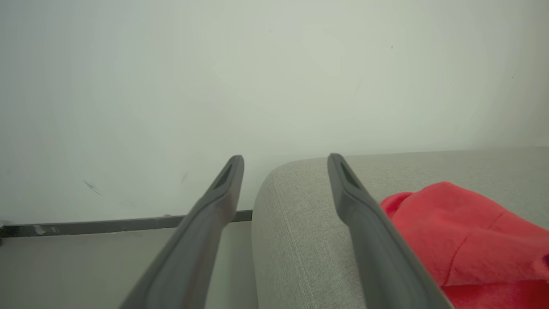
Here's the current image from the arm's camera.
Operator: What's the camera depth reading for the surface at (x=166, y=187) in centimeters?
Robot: 66.6 centimetres.
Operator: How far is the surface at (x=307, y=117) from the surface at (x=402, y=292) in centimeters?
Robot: 59.7 centimetres.
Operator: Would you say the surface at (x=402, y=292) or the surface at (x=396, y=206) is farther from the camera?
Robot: The surface at (x=396, y=206).
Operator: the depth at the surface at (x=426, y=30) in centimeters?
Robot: 53.7 centimetres.
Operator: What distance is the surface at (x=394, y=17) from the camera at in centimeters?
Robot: 51.3 centimetres.
